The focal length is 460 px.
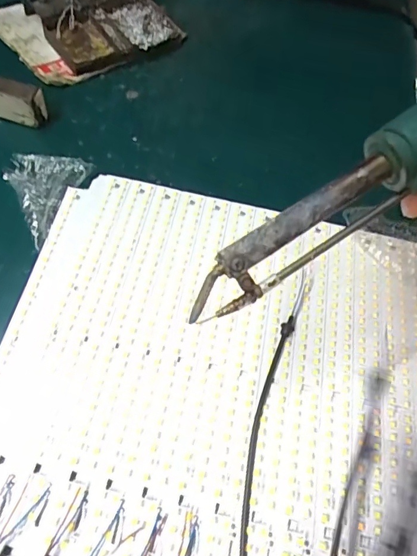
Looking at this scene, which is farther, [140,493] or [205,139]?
[205,139]

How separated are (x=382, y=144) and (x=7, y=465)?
0.751 feet

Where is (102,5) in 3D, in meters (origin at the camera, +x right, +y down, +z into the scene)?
(-0.099, -0.255, 0.435)

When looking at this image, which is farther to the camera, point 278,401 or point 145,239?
point 145,239

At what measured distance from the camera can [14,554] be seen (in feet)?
0.677

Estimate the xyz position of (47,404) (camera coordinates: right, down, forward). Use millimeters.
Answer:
(-85, 66, 242)

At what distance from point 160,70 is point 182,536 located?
37.4 cm

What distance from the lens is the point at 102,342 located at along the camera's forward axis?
0.263 meters

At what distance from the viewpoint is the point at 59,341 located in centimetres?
26.1

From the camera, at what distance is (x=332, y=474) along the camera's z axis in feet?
0.788

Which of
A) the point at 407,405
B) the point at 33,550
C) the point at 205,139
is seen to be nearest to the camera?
the point at 33,550

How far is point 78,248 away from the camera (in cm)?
30.0

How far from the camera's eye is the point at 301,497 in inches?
9.16

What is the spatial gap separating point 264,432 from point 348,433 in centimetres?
4.7

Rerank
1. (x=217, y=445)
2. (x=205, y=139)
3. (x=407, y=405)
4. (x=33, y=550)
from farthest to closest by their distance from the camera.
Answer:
(x=205, y=139) > (x=407, y=405) > (x=217, y=445) > (x=33, y=550)

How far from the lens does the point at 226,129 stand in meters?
0.392

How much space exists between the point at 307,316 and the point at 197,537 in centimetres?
13.9

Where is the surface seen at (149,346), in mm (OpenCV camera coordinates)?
(-34, 39, 265)

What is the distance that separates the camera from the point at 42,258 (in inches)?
12.39

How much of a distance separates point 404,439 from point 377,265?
0.379 ft

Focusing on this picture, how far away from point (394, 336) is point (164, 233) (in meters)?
0.161

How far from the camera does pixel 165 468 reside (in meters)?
0.232

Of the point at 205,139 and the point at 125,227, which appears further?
the point at 205,139
